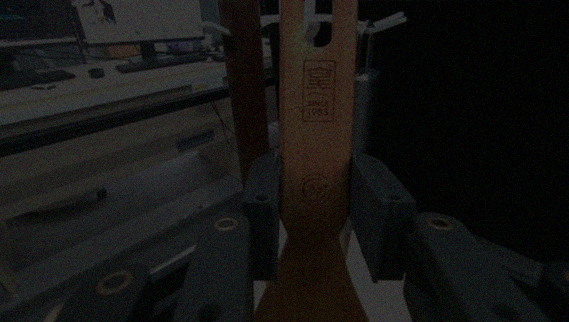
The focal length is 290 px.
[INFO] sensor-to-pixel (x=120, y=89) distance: 115.7 cm.
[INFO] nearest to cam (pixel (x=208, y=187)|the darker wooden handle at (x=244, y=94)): The darker wooden handle at (x=244, y=94).
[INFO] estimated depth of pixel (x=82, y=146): 117.1 cm.
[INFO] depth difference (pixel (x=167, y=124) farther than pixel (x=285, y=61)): 127.4 cm.
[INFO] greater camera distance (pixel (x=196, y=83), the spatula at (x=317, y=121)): Pixel (x=196, y=83).
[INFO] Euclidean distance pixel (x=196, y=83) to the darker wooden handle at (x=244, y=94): 134.0 cm.
